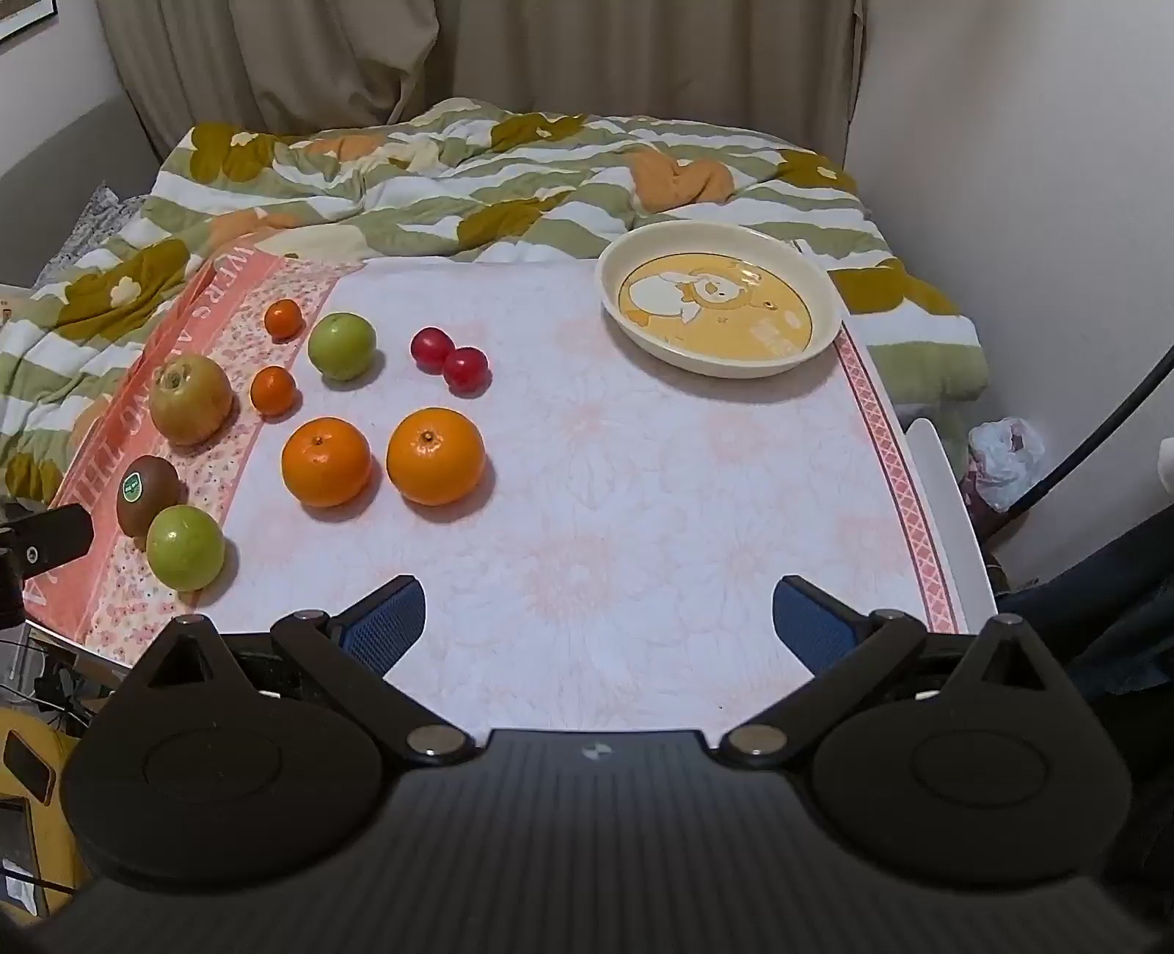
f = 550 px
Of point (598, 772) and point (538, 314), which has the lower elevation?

point (538, 314)

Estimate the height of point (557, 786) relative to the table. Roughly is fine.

approx. 22 centimeters

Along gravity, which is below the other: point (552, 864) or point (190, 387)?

point (190, 387)

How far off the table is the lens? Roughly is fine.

approx. 28 centimeters

